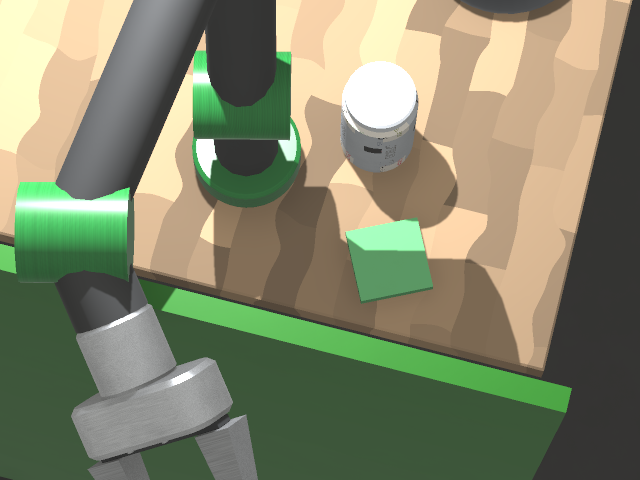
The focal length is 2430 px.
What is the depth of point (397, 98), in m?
2.15
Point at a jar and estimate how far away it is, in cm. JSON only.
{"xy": [378, 116], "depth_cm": 214.7}
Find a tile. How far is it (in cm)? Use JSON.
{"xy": [389, 260], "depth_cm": 223.4}
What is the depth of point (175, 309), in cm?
188.2
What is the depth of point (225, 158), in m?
2.20
